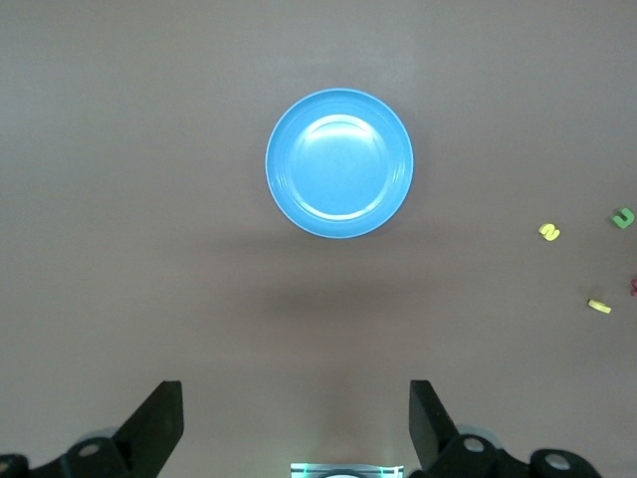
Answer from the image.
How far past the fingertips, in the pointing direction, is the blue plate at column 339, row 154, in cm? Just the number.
37.9

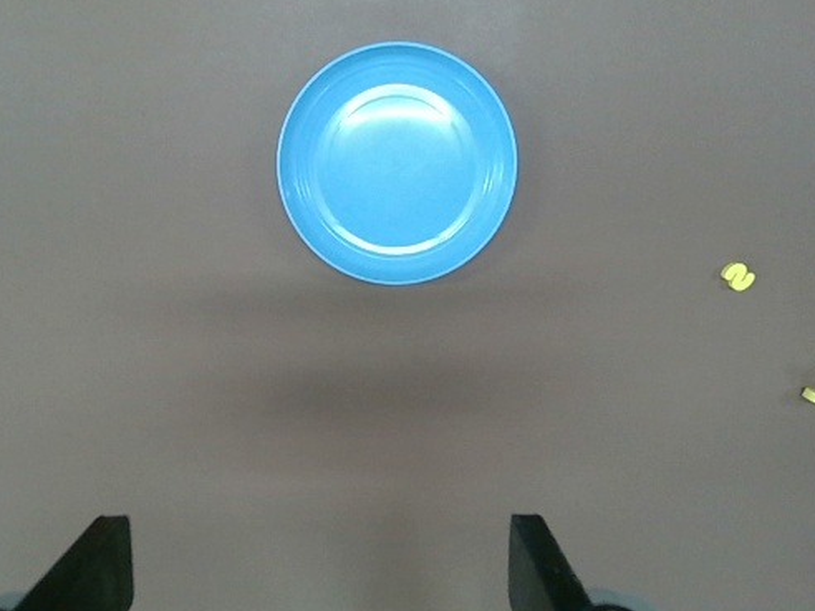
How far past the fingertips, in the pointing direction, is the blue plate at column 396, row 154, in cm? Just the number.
39.3

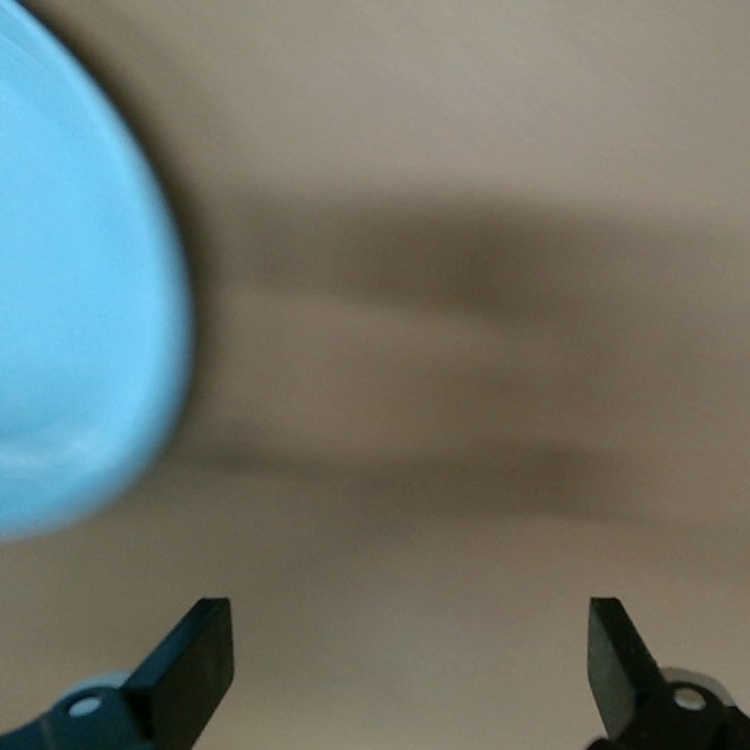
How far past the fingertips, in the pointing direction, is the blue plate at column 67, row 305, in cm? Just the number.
5.3

